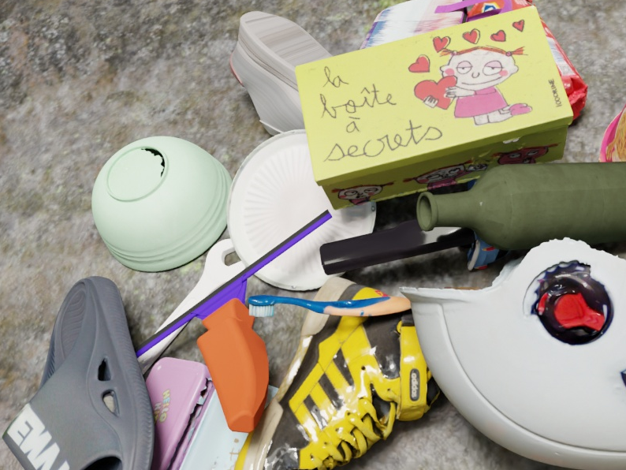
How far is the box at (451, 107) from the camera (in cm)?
64.1
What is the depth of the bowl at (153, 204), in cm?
74.6
